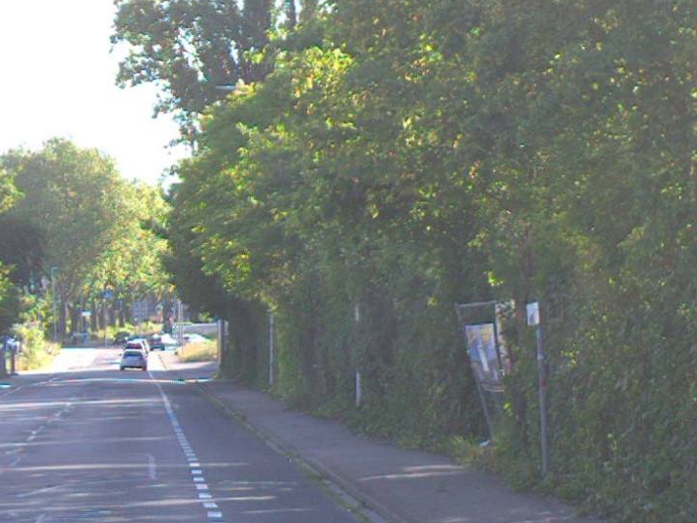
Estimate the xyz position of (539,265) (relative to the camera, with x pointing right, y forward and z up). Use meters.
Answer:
(2.07, 36.38, -0.05)

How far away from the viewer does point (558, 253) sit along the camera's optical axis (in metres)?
35.5

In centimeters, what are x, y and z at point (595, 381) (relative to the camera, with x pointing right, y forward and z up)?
(231, 3139, -112)

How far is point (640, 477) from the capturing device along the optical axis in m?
28.3

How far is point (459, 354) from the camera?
45.5 metres

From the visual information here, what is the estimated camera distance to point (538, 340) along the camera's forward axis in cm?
3688

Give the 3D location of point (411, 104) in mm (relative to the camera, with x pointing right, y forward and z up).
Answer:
(701, 37263, 1732)

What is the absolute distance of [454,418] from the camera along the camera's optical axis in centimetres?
4544

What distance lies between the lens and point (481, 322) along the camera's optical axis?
4495cm

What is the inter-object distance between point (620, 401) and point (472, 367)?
15.8m

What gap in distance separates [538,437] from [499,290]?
7.81 metres

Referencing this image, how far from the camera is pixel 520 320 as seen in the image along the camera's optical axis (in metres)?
39.3

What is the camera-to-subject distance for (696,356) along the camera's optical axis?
24949mm

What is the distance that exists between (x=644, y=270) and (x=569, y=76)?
4.65 meters

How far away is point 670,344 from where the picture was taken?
85.3 ft
